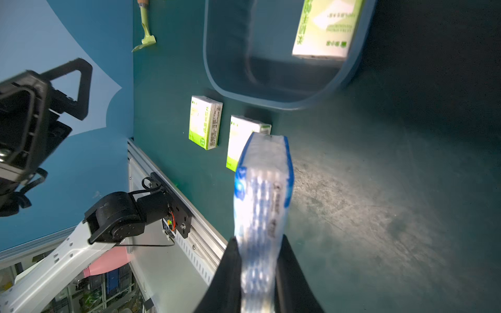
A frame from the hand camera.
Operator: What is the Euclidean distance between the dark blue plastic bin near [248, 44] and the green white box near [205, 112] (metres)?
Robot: Best guess: 0.11 m.
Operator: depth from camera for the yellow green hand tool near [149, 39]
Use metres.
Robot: Somewhere near 0.41 m.
